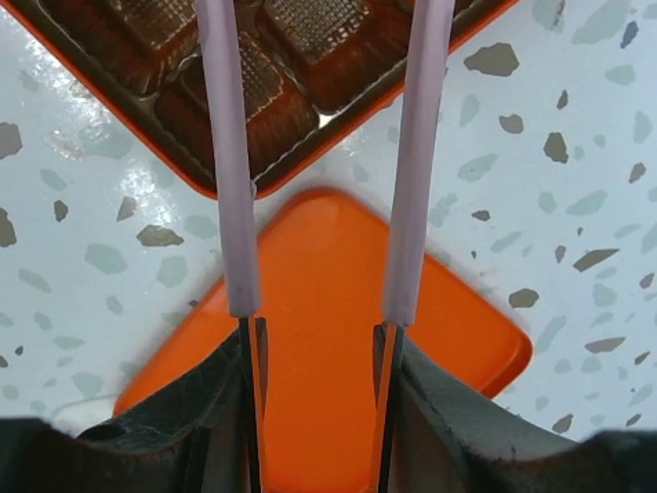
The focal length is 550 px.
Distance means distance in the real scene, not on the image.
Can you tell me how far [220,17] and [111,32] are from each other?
0.366 feet

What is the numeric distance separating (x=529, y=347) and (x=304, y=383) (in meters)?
0.14

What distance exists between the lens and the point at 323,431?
1.101 feet

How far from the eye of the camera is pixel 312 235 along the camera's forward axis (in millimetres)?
263

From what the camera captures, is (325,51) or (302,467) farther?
(302,467)

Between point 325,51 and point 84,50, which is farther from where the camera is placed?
point 325,51

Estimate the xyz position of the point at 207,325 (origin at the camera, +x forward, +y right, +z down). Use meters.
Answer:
(0.279, -0.062, 0.041)

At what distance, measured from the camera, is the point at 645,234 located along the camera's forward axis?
12.03 inches

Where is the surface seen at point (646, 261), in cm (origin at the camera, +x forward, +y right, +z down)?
(31.7, 18.7, 0.9)

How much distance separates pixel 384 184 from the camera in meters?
0.26

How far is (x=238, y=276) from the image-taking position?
0.11 metres

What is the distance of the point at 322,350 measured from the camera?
0.30m

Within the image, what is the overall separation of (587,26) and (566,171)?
6.9 centimetres

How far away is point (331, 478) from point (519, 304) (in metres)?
0.17

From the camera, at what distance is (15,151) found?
223mm

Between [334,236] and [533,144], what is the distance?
0.348 ft

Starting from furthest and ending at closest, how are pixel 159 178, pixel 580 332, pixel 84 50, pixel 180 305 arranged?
pixel 580 332 > pixel 180 305 > pixel 159 178 > pixel 84 50

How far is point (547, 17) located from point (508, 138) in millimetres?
54

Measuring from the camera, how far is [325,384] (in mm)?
317

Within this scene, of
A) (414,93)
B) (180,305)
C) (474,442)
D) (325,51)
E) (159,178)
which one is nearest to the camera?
(474,442)

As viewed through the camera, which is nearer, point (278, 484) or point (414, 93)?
point (414, 93)

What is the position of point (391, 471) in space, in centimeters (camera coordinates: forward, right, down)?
(11.5, 1.3, 4.8)

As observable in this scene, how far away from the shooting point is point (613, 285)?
0.32 m
